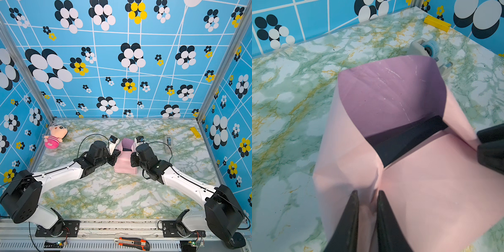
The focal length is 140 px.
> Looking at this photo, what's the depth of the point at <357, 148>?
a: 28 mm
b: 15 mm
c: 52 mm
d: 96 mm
d
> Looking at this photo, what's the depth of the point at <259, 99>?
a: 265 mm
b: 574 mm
a
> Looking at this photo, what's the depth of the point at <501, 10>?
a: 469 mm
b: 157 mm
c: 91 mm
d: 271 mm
a
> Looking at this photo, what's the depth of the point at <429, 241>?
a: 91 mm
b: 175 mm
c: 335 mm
a
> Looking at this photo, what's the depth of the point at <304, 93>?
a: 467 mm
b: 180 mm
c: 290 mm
c
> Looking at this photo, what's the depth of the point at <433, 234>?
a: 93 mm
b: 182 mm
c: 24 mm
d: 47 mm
a
